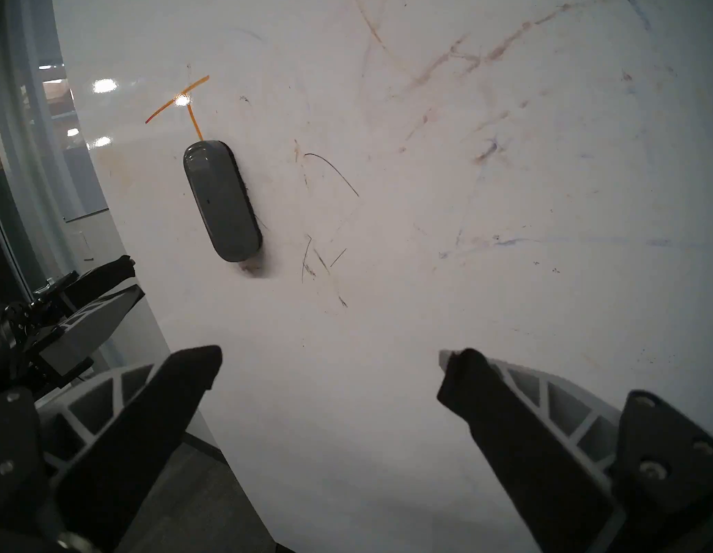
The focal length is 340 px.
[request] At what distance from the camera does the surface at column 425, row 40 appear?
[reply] 202 mm
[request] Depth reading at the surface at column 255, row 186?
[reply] 318 mm
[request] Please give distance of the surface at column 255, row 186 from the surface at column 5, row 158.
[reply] 1645 mm
